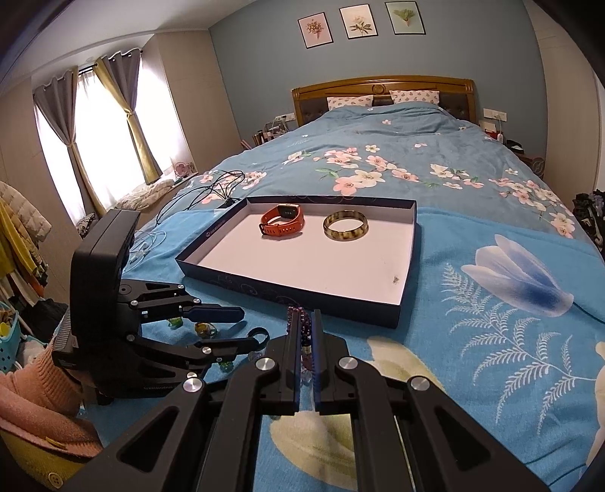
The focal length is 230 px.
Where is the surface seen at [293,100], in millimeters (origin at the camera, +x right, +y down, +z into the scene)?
(-103, -1720, 2041)

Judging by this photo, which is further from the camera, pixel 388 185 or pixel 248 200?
pixel 388 185

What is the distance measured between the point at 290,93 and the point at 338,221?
2.475 m

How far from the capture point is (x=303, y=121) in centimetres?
214.5

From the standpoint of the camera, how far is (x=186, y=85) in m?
1.782

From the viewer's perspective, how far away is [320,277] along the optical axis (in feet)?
0.842

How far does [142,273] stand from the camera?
1.166ft

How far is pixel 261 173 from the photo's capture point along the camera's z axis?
1.003 metres

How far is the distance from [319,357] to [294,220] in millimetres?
268

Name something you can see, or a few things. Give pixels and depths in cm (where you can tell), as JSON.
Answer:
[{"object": "yellow ring", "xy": [204, 328]}, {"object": "green ring", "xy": [175, 322]}, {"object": "bed", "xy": [473, 182], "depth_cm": 55.6}]

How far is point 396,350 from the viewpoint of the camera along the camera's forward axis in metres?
0.170

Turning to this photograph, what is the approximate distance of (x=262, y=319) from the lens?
22.8cm

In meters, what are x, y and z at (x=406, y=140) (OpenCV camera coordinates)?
(0.525, -0.618, 0.986)

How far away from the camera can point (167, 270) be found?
0.343 meters

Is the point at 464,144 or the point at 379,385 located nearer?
the point at 379,385

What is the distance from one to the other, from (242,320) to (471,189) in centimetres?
65.7

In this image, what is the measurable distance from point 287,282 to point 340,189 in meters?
0.373

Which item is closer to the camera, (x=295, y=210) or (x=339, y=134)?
(x=295, y=210)
